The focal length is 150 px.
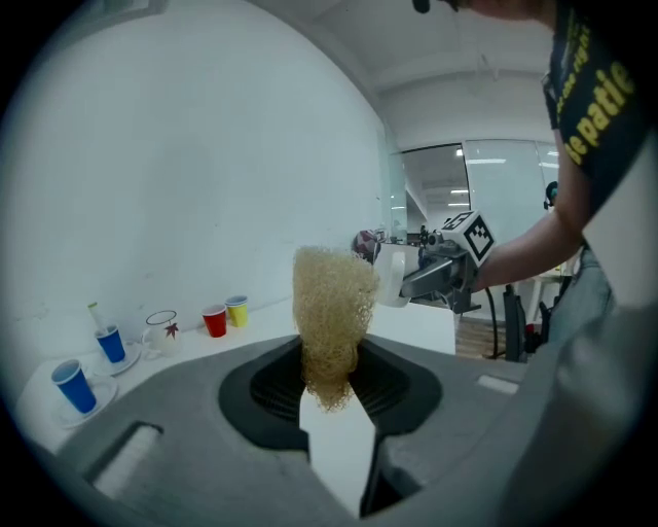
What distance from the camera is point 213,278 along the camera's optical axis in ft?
1.410

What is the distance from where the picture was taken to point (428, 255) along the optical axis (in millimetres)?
232

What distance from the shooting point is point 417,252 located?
7.91 inches

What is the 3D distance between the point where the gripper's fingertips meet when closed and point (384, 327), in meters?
0.385

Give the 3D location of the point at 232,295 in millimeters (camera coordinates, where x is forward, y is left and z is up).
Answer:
(482, 329, -122)

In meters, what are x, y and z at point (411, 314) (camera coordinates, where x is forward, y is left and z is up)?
(0.491, -0.293, -0.189)

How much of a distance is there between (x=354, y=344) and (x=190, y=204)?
544mm

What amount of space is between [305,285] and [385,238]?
89.2 centimetres

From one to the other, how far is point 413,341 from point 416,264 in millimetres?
274

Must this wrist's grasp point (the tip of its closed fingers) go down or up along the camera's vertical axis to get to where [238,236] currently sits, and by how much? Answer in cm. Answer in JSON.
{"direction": "up", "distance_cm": 13.7}

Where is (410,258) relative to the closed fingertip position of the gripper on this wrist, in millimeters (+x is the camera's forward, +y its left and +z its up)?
(90, -106, 56)

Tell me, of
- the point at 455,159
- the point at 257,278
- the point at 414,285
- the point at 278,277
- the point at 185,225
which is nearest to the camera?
the point at 414,285

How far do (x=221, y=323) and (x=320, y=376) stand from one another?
414mm

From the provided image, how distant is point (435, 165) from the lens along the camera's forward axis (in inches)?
104.88

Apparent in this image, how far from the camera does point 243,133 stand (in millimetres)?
429

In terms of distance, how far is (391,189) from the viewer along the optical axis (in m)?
1.644

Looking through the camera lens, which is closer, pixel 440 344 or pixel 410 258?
pixel 410 258

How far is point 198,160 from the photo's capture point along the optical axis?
345 millimetres

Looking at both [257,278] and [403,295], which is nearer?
[403,295]

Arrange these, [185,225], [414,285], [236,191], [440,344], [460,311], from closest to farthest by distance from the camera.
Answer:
1. [414,285]
2. [460,311]
3. [440,344]
4. [185,225]
5. [236,191]

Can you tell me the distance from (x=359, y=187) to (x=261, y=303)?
100.4cm

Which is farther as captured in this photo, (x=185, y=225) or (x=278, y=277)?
(x=278, y=277)

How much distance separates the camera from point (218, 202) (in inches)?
16.54

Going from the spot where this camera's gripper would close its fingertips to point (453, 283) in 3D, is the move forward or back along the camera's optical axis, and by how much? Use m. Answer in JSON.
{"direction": "forward", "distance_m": 0.083}

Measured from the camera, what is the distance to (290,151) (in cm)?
60.1

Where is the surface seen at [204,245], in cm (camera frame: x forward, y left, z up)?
(40.1, 38.0, 4.6)

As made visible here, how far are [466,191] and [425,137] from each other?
7.762 feet
